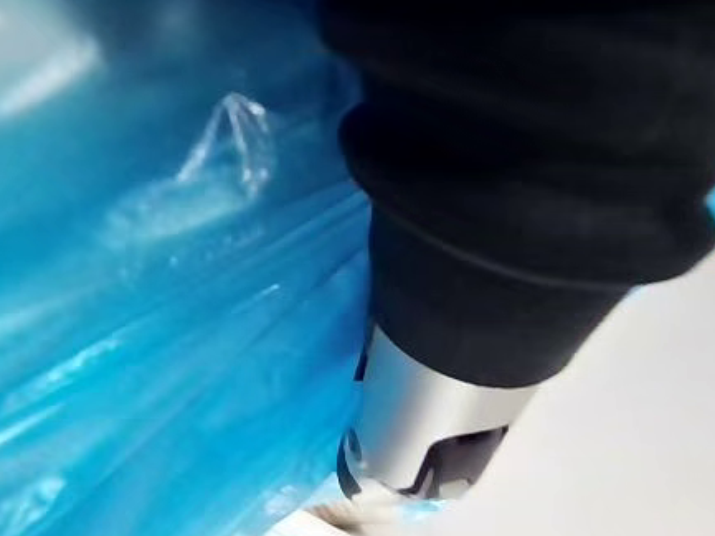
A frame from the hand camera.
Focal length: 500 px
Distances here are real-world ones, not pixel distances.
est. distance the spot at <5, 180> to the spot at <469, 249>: 0.071 m
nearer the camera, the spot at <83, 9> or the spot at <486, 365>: the spot at <83, 9>
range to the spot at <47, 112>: 0.072 m
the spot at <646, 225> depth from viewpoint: 0.126 m
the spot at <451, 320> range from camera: 0.120 m
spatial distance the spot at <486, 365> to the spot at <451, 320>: 0.030 m
